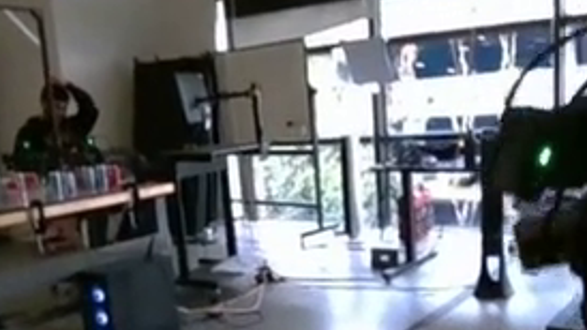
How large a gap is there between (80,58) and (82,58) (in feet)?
0.060

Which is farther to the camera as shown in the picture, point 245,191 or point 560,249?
point 245,191

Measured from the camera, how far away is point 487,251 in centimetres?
442.8

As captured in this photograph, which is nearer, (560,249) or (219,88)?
(560,249)

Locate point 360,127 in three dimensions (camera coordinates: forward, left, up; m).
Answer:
(5.190, -0.501, 0.264)

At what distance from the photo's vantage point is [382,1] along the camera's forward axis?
527.5 centimetres

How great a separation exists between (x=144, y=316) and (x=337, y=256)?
192.3 cm

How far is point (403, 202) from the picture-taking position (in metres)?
4.982

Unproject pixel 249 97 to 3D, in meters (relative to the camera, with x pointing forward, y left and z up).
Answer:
(4.857, 0.296, 0.448)

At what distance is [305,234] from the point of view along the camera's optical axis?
536.7 cm

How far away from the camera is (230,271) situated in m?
4.842

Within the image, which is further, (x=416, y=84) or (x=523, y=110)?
(x=416, y=84)

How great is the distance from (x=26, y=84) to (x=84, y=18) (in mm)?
642

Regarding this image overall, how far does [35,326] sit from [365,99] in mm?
2796

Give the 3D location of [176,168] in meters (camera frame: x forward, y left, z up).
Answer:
(4.490, 0.743, -0.030)

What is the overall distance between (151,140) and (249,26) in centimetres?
142.6

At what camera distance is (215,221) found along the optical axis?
16.914 ft

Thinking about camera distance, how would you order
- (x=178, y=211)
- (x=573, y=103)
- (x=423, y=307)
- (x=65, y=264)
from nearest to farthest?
(x=573, y=103), (x=65, y=264), (x=423, y=307), (x=178, y=211)

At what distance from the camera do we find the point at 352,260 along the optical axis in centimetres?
511.2

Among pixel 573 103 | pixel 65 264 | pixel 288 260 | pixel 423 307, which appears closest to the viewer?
pixel 573 103

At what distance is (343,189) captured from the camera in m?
5.230

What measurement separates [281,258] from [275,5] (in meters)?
2.022

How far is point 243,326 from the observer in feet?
12.918
